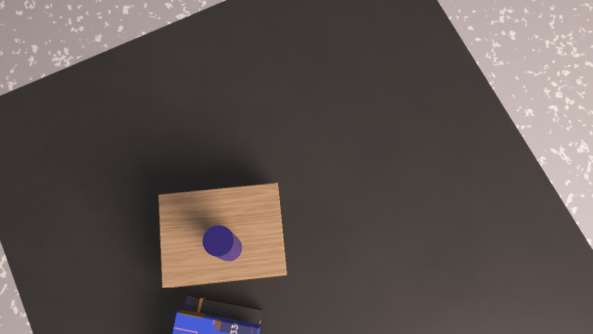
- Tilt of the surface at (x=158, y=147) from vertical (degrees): 90°
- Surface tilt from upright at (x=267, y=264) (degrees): 90°
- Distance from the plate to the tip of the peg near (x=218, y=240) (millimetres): 51 millimetres
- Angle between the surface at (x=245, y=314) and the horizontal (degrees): 0°
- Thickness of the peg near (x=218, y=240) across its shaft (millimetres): 17 millimetres
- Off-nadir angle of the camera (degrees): 14°
